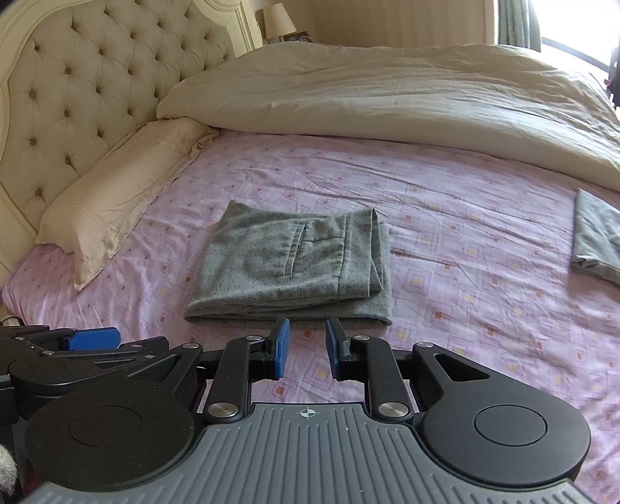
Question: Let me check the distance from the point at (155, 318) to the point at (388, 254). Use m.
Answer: 0.404 m

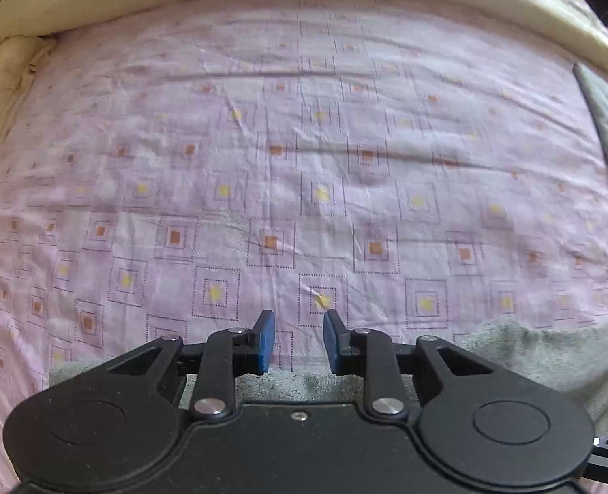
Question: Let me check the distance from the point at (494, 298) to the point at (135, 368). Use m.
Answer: 0.259 m

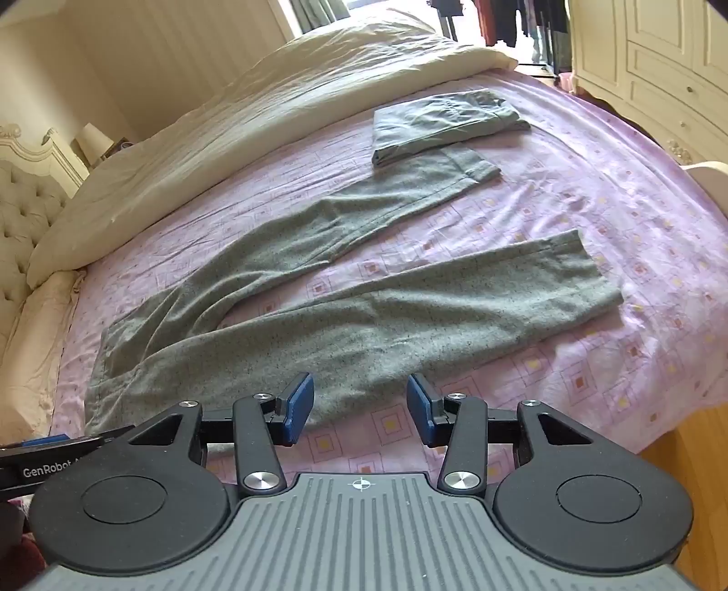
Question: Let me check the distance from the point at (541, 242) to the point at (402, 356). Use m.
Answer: 0.228 m

